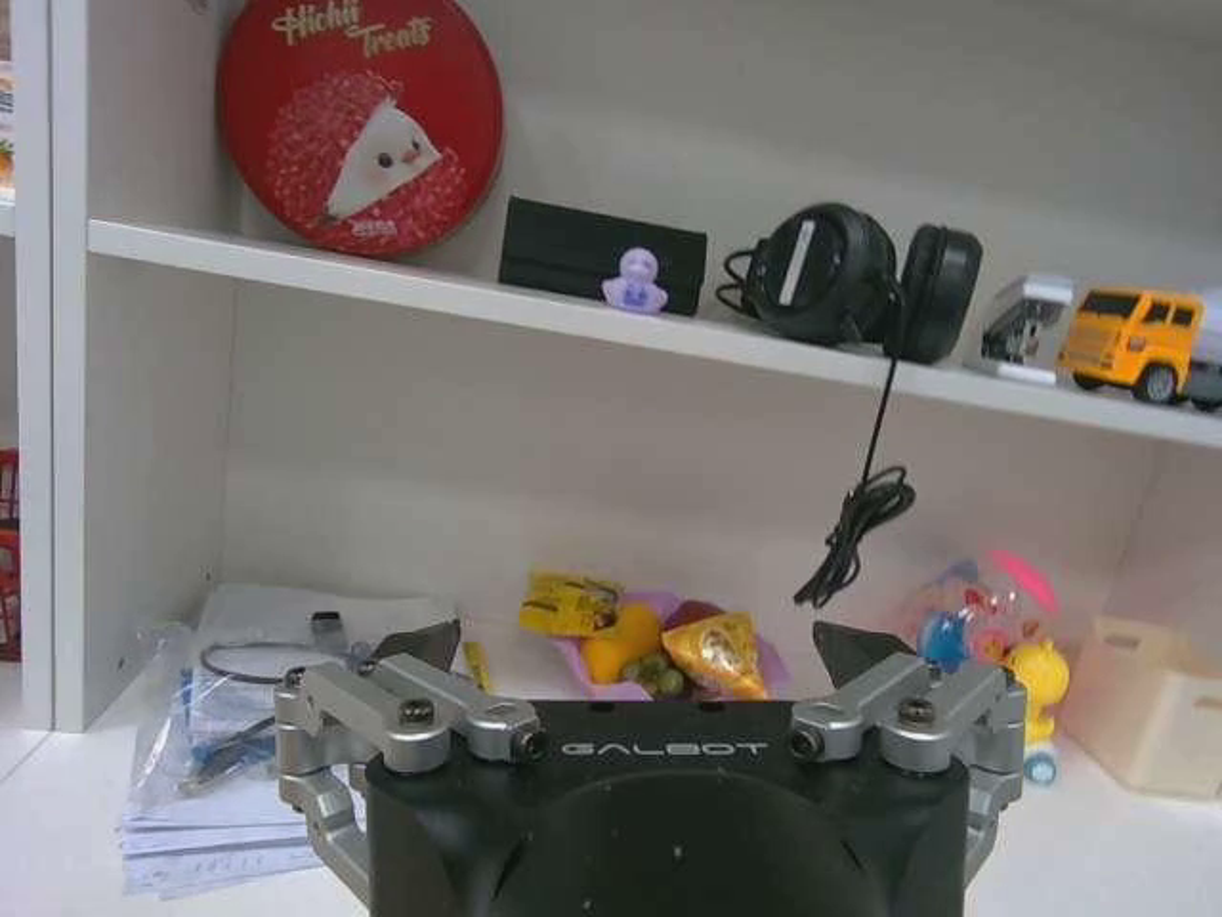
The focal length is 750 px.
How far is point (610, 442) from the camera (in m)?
0.740
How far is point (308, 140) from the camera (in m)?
0.575
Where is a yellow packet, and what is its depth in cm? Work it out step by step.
Pixel: (715, 650)
Opposite edges: (684, 670), (757, 654)
Size in the image = sqrt((757 - 684)^2 + (670 - 654)^2) = 75 px
True size: about 6.6 cm
Distance from the camera = focal length * true size / size in the image = 750 * 6.6 / 75 = 66.0 cm
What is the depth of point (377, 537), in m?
0.746
